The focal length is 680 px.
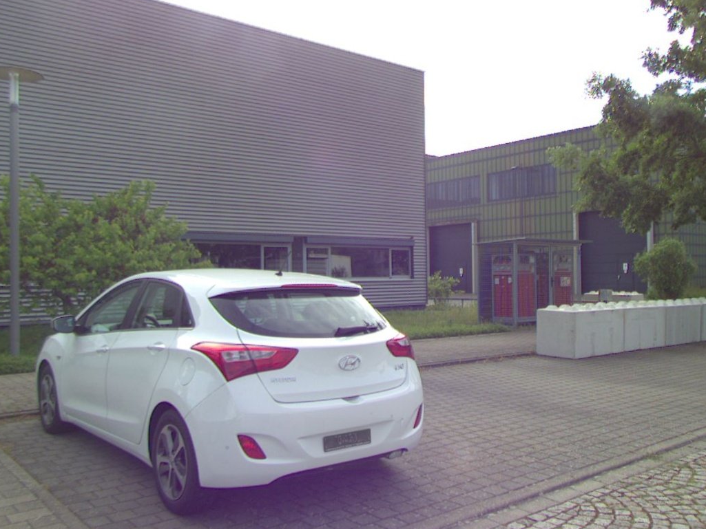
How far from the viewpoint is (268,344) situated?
4021 mm

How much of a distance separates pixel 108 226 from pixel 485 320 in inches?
356

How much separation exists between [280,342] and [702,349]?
1125cm

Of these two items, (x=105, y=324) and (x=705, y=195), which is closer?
(x=105, y=324)

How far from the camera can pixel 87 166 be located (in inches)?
683

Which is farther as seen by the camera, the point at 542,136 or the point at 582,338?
the point at 542,136

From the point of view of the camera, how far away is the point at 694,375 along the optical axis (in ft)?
31.0

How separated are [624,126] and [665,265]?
49.8 feet

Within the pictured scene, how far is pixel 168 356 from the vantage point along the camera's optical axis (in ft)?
14.2

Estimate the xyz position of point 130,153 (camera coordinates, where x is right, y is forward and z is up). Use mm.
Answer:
(-5837, 18010, 2795)

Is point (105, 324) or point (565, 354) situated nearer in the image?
point (105, 324)

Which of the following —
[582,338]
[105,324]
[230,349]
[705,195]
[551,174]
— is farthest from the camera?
[551,174]

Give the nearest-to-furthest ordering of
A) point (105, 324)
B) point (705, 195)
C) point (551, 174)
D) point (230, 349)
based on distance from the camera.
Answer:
point (230, 349), point (105, 324), point (705, 195), point (551, 174)

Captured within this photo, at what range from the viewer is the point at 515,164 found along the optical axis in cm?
4478

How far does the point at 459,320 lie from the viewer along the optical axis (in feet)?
57.0

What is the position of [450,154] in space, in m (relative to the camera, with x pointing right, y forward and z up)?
(7.34, 50.89, 7.89)

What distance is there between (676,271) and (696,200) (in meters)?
15.5

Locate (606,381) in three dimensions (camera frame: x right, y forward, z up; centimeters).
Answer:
(335, 899, -149)

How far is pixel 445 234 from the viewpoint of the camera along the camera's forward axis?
51.9 metres

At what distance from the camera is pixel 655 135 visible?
54.0ft

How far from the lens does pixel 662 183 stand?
16.1 m

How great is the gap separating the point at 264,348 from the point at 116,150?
50.1 ft

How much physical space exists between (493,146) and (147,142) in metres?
33.5
